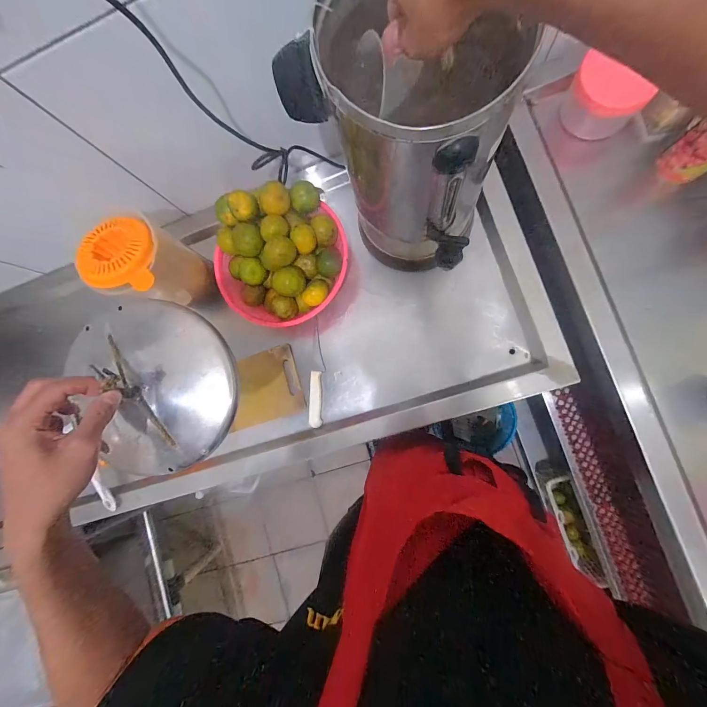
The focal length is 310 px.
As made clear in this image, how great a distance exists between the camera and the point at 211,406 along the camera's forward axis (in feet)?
1.205

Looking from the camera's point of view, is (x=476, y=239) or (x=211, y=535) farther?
(x=211, y=535)

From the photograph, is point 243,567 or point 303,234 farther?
point 243,567

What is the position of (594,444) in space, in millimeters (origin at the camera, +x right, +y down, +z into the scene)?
(638, 241, 818)

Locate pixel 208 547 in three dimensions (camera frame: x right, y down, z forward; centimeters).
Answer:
(-68.8, 92.2, 146.7)

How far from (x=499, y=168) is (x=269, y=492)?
1.586 metres

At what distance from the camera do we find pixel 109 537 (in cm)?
92.4

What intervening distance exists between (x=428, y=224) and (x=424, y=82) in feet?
0.528

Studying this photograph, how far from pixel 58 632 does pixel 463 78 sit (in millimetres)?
1492

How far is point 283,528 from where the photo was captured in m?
1.520

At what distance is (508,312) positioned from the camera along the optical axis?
613 mm

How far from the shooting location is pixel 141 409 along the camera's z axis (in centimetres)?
36.4

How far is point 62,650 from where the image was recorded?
87.7 centimetres

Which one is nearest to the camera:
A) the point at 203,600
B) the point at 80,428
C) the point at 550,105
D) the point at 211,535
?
the point at 80,428

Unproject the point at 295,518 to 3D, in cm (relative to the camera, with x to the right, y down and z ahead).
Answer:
(-28.8, 82.0, 153.4)

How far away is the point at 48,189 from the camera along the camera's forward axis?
638 mm

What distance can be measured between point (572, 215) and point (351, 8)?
1.586 ft

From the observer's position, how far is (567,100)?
0.594 metres

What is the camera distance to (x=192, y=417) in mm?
363

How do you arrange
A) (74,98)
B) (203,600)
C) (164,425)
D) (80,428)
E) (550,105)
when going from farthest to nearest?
1. (203,600)
2. (550,105)
3. (74,98)
4. (164,425)
5. (80,428)

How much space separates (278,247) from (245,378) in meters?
0.289

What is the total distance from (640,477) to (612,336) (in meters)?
0.259

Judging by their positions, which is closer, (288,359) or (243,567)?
(288,359)
